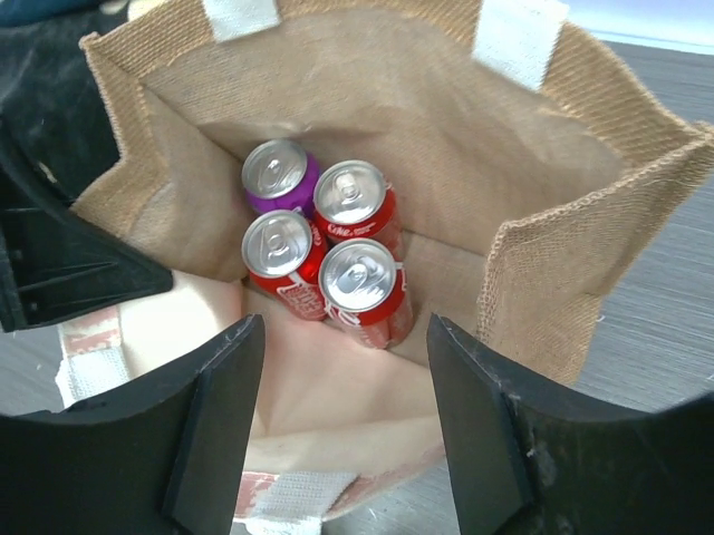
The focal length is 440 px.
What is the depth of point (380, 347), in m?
0.376
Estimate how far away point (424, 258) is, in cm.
41.5
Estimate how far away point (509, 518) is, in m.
0.077
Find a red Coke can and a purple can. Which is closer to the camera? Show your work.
Red Coke can: pixel (363, 283), depth ≈ 29.8 cm
Purple can: pixel (281, 173), depth ≈ 34.2 cm
Comparison: 29.8 < 34.2
Closer to the camera: red Coke can
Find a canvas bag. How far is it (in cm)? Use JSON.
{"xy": [216, 91], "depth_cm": 25.3}
